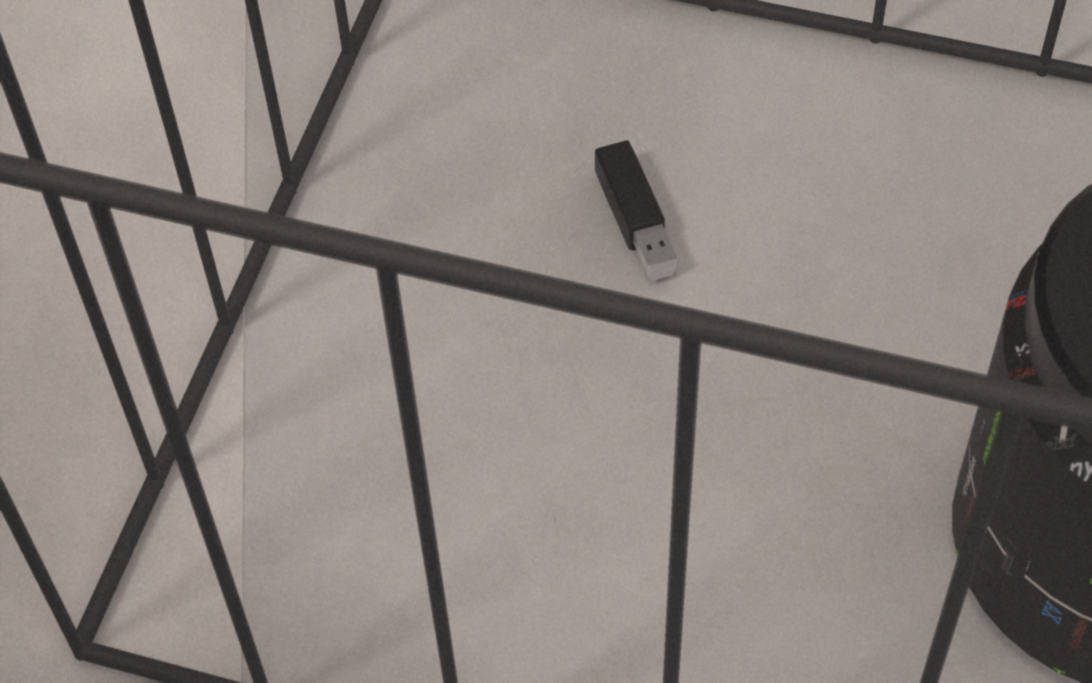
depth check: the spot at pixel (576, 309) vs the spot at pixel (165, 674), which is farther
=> the spot at pixel (165, 674)
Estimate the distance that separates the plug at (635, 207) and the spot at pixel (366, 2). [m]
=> 0.110 m
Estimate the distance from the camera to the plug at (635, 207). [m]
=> 0.544 m
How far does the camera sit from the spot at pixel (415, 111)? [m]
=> 0.579 m
